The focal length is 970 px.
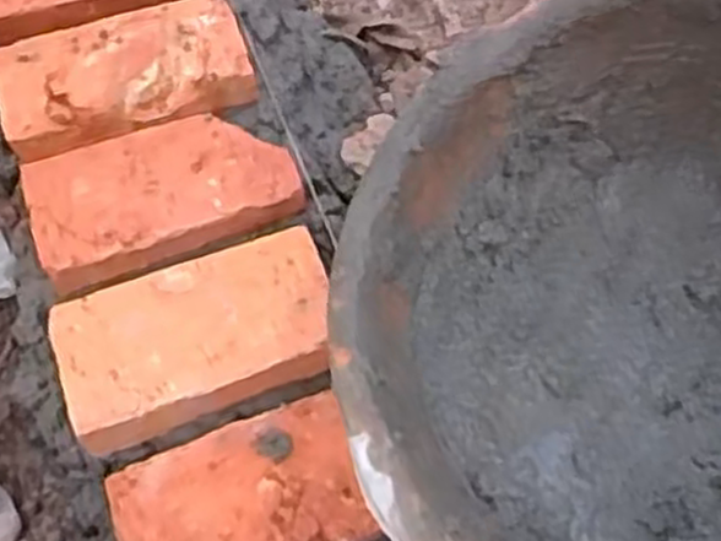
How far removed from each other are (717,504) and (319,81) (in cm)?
41.0

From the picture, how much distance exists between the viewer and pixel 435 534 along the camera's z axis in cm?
33.6

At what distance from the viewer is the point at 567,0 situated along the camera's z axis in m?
0.387

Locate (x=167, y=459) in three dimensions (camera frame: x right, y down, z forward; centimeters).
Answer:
(-9.8, 9.6, 51.4)

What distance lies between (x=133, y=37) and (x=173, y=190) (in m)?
0.125

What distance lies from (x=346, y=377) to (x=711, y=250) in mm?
204

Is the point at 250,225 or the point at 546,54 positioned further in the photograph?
the point at 250,225

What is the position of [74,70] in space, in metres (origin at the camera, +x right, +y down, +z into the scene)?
(-0.181, -0.128, 0.623)

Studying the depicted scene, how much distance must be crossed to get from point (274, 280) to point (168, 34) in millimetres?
193

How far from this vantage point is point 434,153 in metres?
0.411

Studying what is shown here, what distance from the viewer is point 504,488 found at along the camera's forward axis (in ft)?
1.271

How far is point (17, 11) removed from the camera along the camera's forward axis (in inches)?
25.64

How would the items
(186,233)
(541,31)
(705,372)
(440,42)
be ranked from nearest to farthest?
(541,31) < (705,372) < (186,233) < (440,42)

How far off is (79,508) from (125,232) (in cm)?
15.8

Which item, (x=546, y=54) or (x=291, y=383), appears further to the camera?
(x=291, y=383)

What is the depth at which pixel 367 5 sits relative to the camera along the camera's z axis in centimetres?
75.2

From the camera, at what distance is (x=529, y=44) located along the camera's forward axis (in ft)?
1.296

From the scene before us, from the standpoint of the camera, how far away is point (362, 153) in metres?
0.646

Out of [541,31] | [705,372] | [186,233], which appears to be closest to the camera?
[541,31]

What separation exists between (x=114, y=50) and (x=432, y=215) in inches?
12.02

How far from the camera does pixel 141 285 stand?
21.84 inches

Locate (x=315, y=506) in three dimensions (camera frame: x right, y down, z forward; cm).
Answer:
(-2.1, 11.7, 49.6)

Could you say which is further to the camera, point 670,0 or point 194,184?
point 194,184
